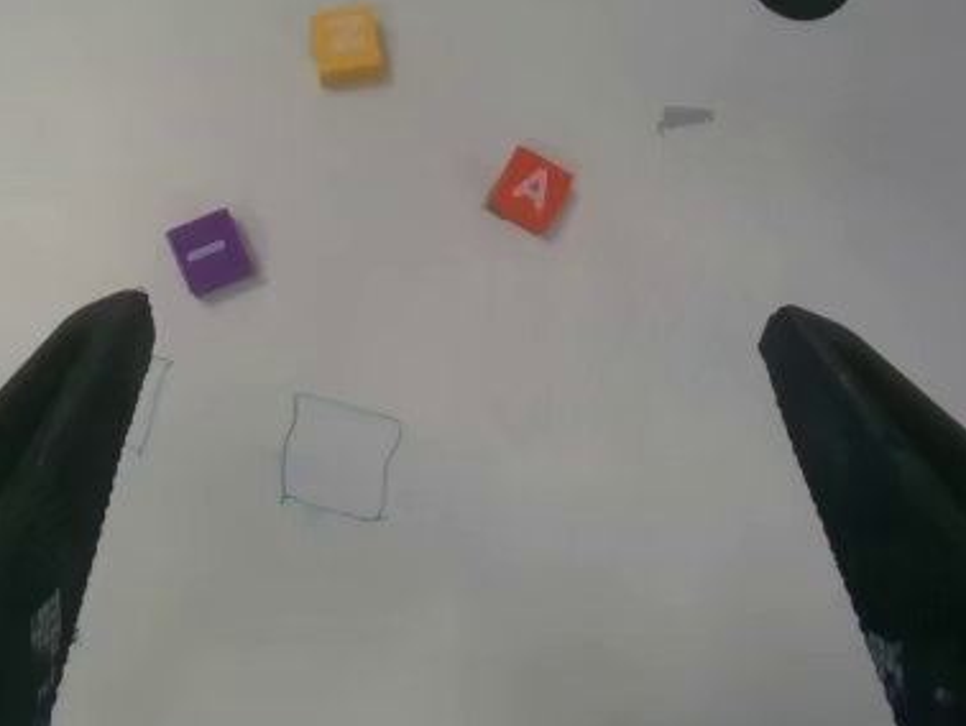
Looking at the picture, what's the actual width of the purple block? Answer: 2.9 cm or so.
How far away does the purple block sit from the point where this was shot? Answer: I'd estimate 36.7 cm.
